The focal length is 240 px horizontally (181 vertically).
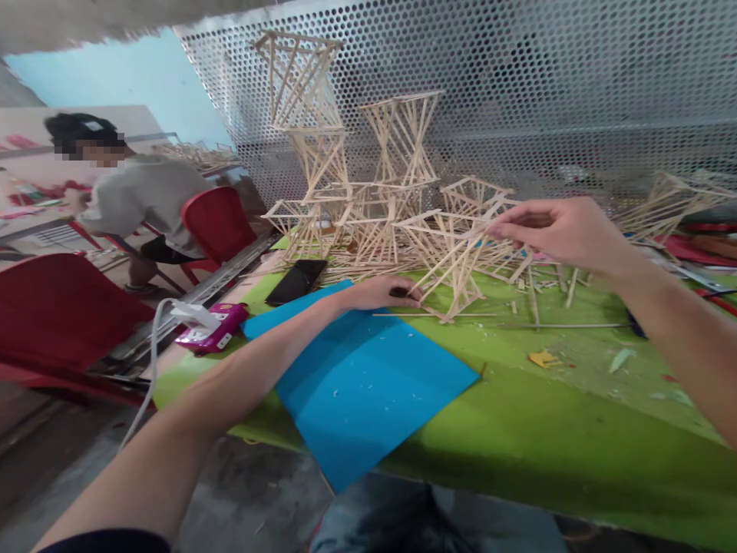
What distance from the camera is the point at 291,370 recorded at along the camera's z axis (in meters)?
0.322

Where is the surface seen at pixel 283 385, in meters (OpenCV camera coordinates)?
(-0.107, 0.182, 0.304)

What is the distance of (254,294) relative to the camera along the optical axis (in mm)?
472

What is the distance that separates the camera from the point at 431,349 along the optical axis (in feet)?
1.097

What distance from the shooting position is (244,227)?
1.615m

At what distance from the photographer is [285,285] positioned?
0.937 metres

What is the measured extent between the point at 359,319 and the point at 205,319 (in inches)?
8.80

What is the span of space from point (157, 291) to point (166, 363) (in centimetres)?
201.3

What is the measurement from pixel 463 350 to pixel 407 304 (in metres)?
0.119

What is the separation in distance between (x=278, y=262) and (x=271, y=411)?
15.45 inches

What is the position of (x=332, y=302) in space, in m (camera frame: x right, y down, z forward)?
(-0.053, 0.052, 0.358)

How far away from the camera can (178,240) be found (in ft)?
3.915

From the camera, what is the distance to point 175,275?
2114 mm

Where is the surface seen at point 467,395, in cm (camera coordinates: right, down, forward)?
(11.5, 18.4, 27.9)

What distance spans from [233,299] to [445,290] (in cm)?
40.3

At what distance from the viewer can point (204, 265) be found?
4.767 feet

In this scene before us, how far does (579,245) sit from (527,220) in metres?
0.074

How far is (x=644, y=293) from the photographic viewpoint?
212 mm
